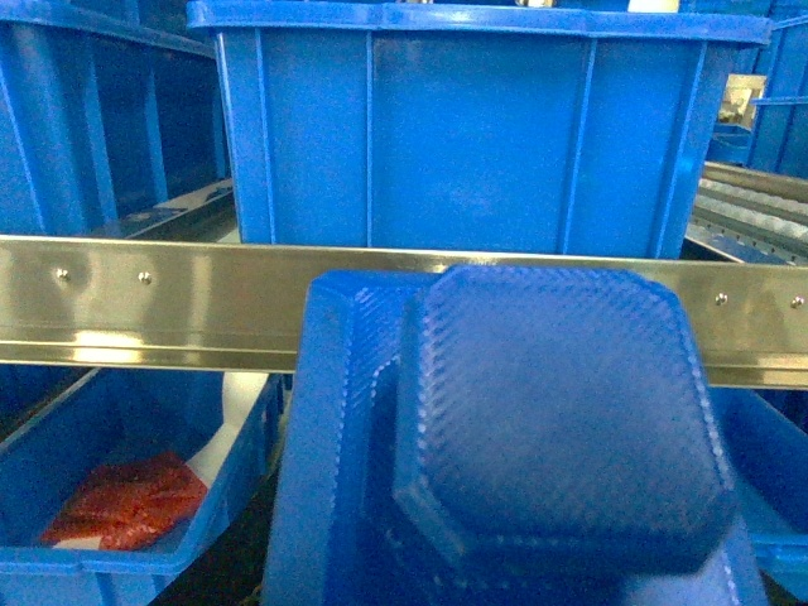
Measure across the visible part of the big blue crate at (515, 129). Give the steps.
True size ≈ 30.5 cm
Opposite edges: (226, 119), (708, 136)
Apparent size = √((708 - 226)² + (136 - 119)²) = 482 px
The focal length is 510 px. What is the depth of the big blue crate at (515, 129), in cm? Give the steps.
Distance = focal length · true size / apparent size = 510 · 30.5 / 482 = 32.3 cm
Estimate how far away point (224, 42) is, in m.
0.295
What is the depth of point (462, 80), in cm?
30.7
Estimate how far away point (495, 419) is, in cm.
6.6
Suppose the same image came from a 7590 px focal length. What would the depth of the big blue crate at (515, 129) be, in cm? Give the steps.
Distance = focal length · true size / apparent size = 7590 · 30.5 / 482 = 480.3 cm
